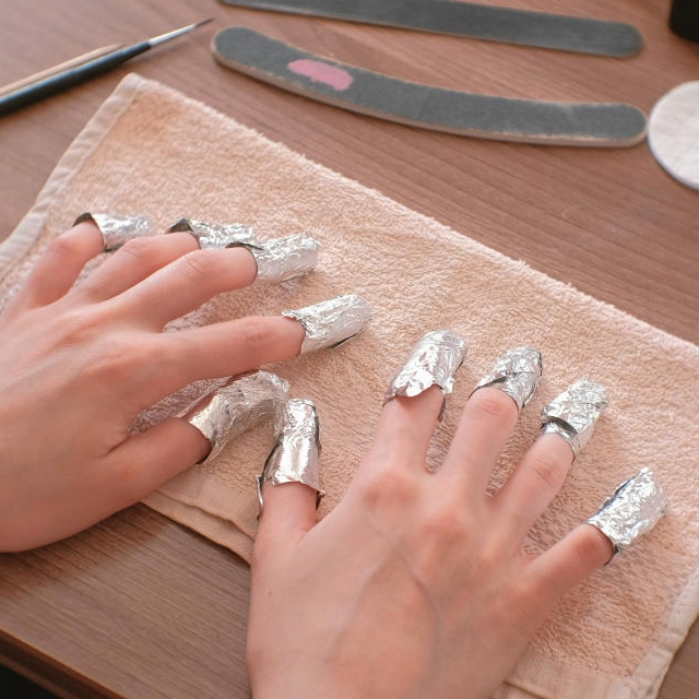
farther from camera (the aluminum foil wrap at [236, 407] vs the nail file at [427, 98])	nail file
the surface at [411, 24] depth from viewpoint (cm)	60
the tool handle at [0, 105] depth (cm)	57
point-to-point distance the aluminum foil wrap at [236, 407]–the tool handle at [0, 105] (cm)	18
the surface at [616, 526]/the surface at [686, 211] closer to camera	surface at [616, 526]
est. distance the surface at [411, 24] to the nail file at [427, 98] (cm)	4
